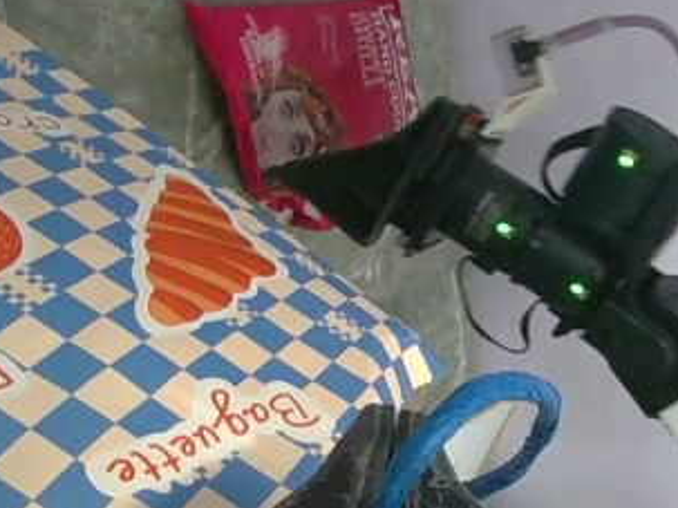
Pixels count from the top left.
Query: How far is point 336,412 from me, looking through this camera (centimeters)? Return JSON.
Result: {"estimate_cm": 23.9}
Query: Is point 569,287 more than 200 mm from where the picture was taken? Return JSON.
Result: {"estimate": true}
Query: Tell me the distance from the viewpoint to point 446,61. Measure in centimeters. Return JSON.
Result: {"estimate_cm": 91.0}
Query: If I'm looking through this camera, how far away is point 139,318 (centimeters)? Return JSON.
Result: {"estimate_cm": 23.9}
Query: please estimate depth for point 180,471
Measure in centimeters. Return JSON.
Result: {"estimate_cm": 20.9}
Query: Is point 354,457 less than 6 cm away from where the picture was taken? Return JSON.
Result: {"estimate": false}
